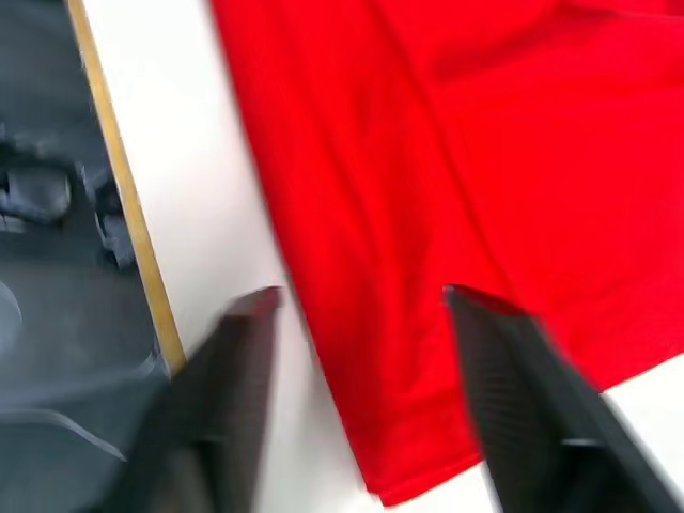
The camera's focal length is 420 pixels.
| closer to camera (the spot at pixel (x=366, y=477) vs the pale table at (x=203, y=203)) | The spot at pixel (x=366, y=477). |
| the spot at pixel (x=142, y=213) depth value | 5.3 inches. |
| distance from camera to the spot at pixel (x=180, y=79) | 6.0 inches. |
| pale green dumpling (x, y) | Not in view. |
